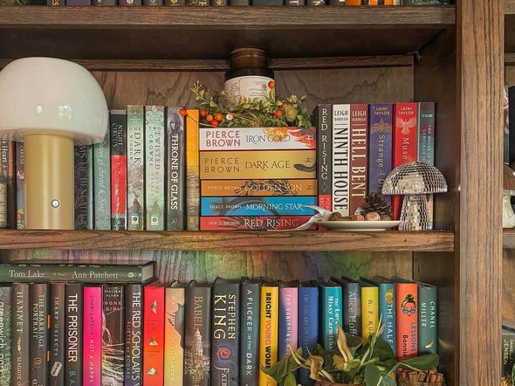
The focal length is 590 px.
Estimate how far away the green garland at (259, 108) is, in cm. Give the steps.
Endpoints: (195, 105), (310, 119)
Physical size ≈ 21.1 cm
Size in the image = √((310 - 195)² + (119 - 105)²) = 116 px
Depth = focal length × physical size / size in the image = 590 × 21.1 / 116 = 107.3 cm
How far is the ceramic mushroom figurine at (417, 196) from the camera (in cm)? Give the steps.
Endpoints: (414, 161), (414, 231)
Physical size ≈ 12.0 cm
Size in the image = 231 - 161 = 70 px
Depth = focal length × physical size / size in the image = 590 × 12.0 / 70 = 101.1 cm
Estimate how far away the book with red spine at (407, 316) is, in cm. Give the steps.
Endpoints: (406, 282), (407, 359)
Physical size ≈ 13.8 cm
Size in the image = √((407 - 406)² + (359 - 282)²) = 77 px
Depth = focal length × physical size / size in the image = 590 × 13.8 / 77 = 105.7 cm
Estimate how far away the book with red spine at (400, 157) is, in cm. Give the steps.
Endpoints: (400, 102), (399, 216)
Physical size ≈ 20.6 cm
Size in the image = √((400 - 399)² + (216 - 102)²) = 114 px
Depth = focal length × physical size / size in the image = 590 × 20.6 / 114 = 106.6 cm
